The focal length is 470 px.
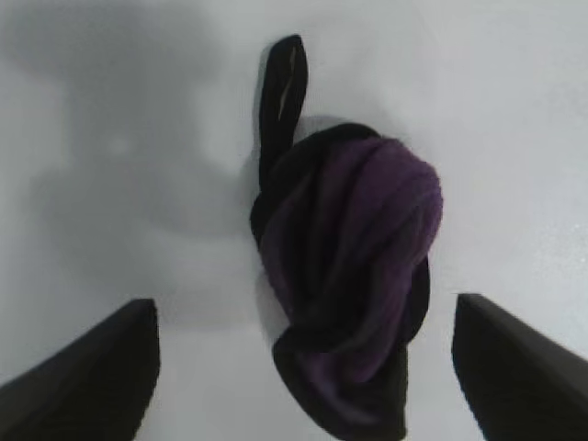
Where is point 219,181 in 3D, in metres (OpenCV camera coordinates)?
(-0.029, -0.011, 0.177)

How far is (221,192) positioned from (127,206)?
38 millimetres

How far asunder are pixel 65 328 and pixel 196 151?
3.52 inches

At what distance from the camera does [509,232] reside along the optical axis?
6.47 inches

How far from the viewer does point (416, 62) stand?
0.164 m

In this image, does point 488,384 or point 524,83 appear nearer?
point 488,384

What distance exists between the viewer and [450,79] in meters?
0.163

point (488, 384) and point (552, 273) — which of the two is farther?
point (552, 273)

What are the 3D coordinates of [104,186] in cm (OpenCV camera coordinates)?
(-7.5, -0.9, 18.3)

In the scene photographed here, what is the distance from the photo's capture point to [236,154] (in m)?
0.175

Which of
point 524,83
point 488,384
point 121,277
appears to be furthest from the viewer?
point 121,277

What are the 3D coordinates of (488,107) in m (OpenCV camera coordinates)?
(0.065, -0.035, 0.162)

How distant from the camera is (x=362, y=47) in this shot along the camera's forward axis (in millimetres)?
166

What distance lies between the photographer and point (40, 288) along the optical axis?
0.624 feet

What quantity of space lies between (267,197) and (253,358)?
2.53 inches

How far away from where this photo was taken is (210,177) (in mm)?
177

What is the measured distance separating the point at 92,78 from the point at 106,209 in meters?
0.050

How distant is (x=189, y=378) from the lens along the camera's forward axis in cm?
18.5

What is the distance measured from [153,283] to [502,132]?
0.455ft

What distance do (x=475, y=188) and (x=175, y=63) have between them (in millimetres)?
117

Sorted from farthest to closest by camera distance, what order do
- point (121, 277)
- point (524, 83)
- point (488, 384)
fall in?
point (121, 277) → point (524, 83) → point (488, 384)

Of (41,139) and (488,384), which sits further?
(41,139)

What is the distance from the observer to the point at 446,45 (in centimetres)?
16.2
